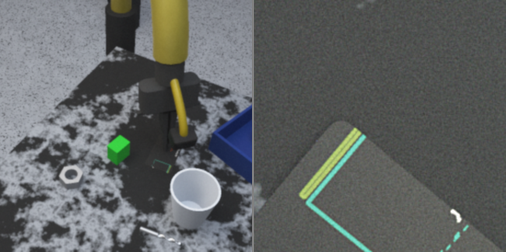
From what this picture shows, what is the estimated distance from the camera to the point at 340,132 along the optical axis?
9.9cm

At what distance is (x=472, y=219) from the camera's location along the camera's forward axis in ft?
0.350

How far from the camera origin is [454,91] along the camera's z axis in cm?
10.4

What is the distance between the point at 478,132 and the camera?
0.346ft

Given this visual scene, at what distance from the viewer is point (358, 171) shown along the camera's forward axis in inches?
3.96

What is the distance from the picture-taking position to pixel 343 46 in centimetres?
9.9

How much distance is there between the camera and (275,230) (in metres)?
0.098

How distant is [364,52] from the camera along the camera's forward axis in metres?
0.100
